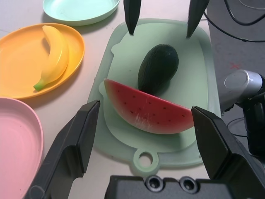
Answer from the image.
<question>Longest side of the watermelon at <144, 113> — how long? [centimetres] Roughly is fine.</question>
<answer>11</answer>
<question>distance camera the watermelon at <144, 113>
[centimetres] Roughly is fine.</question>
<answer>21</answer>
